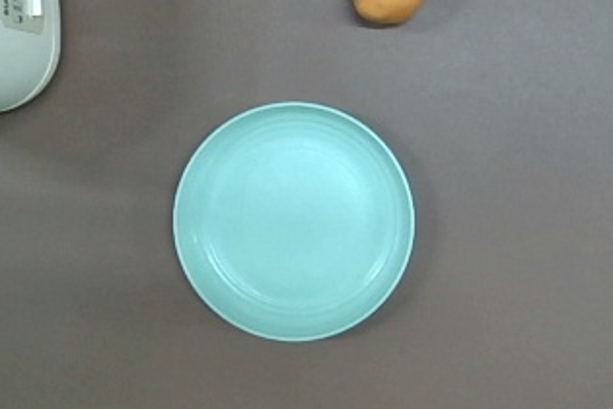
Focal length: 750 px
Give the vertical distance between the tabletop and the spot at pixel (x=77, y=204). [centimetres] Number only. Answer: 0.0
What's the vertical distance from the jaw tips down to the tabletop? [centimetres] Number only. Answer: 48.8
